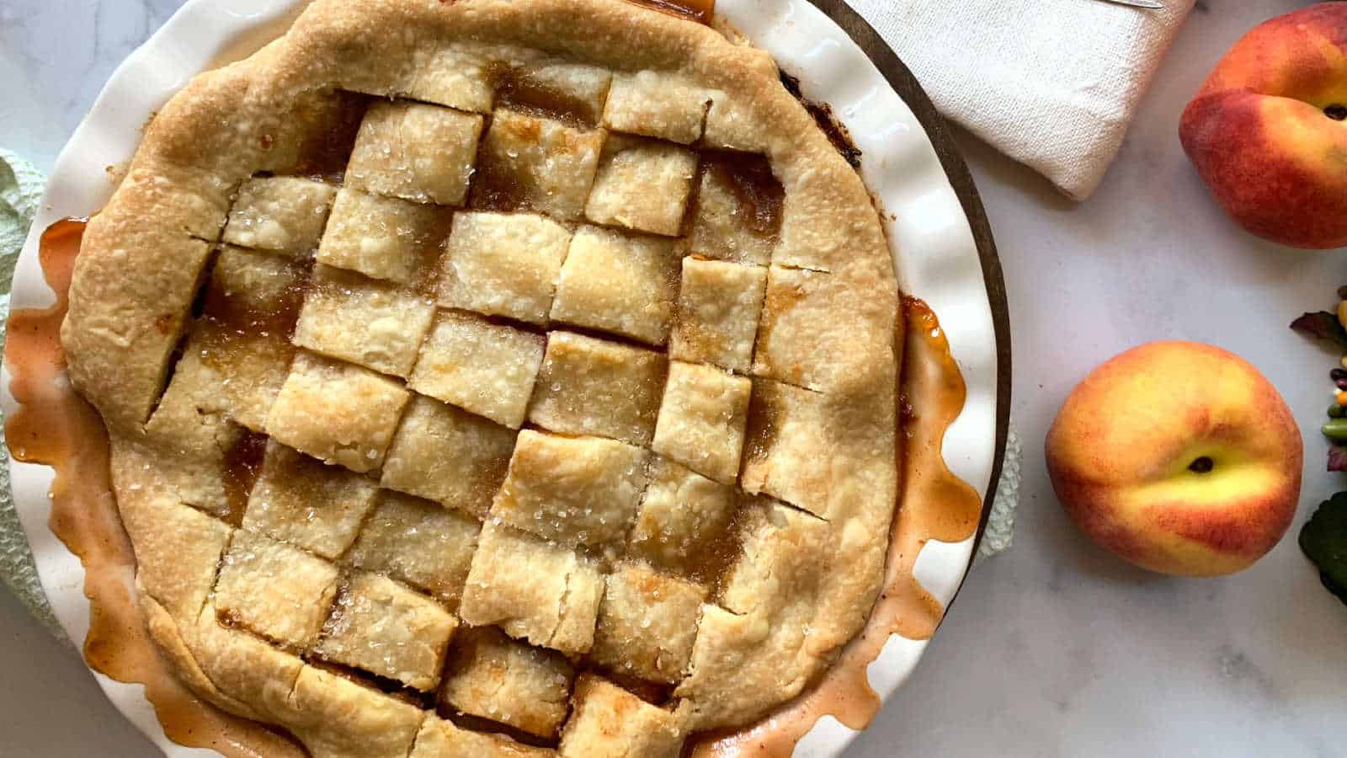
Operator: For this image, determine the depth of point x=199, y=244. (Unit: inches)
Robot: ~12.3 inches
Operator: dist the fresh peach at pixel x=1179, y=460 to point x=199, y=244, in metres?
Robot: ~0.272 metres
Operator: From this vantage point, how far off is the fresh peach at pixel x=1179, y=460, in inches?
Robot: ~13.9 inches
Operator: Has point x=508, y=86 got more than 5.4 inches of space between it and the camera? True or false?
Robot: true
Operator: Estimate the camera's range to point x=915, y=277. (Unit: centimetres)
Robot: ~33.5 centimetres
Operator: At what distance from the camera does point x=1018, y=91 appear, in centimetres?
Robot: ~36.8 centimetres
